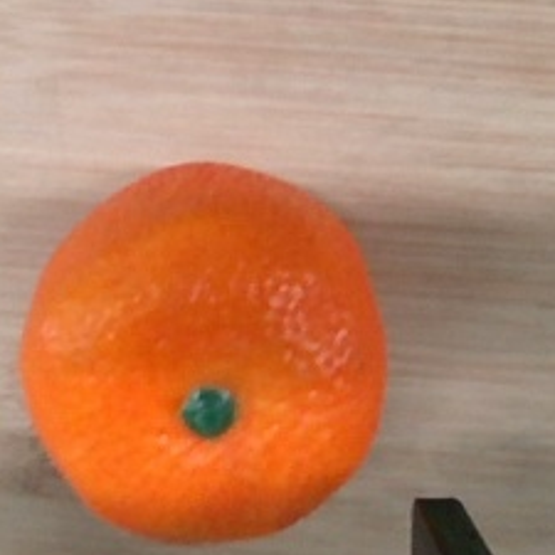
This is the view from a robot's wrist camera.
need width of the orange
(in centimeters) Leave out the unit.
6.2
